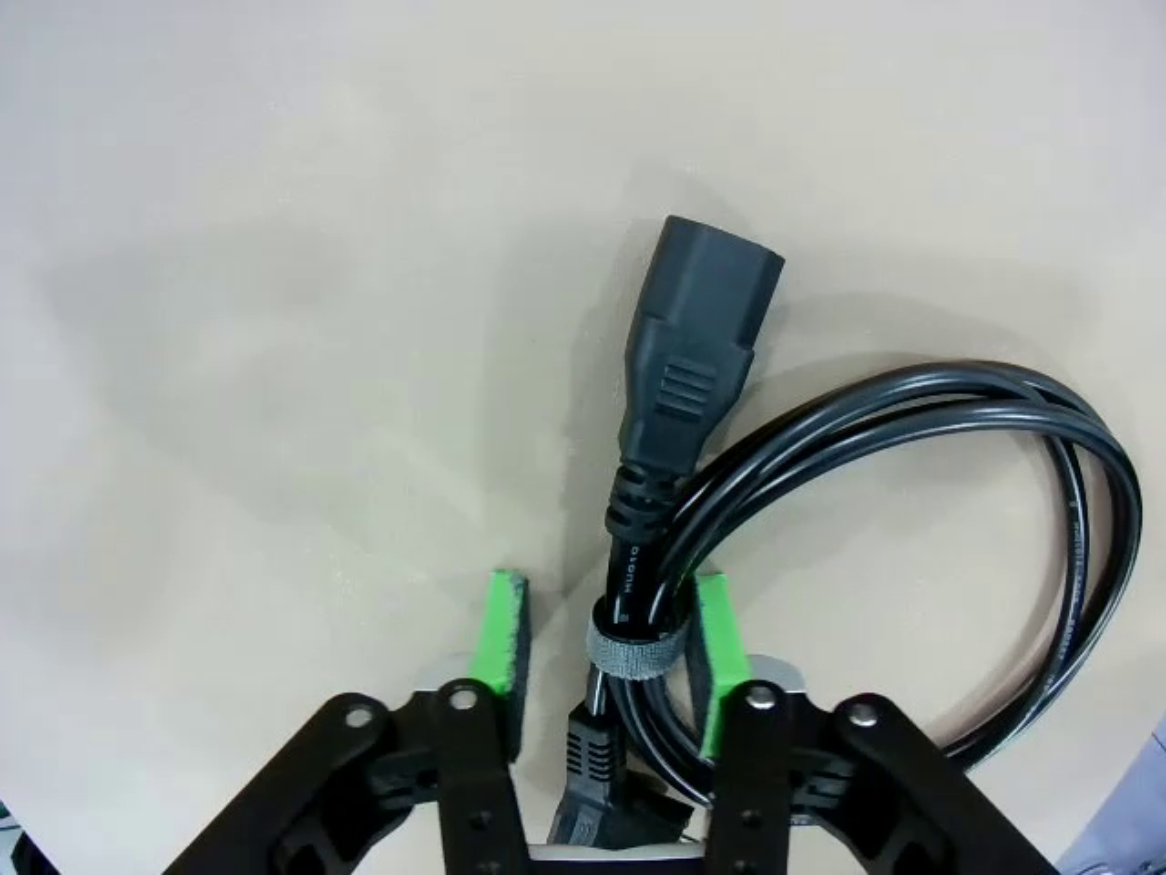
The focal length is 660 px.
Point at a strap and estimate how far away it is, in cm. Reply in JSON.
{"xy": [633, 649], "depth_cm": 13.6}
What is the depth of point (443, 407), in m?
0.136
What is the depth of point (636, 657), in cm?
13.7
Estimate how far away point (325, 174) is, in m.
0.116
